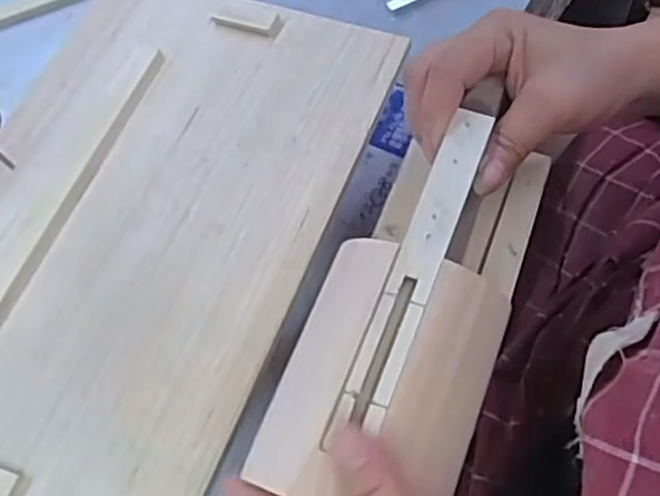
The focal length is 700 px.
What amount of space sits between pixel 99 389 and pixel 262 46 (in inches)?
8.63

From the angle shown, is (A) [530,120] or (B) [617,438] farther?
(A) [530,120]

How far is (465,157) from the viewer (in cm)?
29.2

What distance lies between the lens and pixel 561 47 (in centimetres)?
29.5

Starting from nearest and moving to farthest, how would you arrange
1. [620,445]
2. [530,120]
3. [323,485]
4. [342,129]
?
[620,445] < [323,485] < [530,120] < [342,129]

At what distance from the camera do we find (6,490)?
0.36 m

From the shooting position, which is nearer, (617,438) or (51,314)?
(617,438)

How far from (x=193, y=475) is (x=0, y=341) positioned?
0.12 metres

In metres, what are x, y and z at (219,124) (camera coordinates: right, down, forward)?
(-0.064, -0.074, 0.429)

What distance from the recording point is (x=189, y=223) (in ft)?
1.32

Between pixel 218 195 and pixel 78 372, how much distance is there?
113 mm

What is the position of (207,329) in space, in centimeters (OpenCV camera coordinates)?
(-6.0, 4.0, 37.9)

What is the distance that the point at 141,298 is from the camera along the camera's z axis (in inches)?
15.41

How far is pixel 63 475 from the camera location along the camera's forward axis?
36.2 cm

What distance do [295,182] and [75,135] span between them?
13.5 centimetres

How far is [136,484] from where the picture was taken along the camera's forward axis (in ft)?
1.17

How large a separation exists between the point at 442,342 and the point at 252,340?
0.13 m

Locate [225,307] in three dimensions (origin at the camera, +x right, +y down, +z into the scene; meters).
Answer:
(-0.052, 0.029, 0.381)

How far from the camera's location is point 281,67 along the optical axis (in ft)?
1.44

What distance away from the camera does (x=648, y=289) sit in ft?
0.88

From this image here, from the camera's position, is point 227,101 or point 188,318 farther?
point 227,101

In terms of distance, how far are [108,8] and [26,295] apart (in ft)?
0.66

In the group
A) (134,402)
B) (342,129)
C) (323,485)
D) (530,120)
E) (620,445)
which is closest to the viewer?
(620,445)
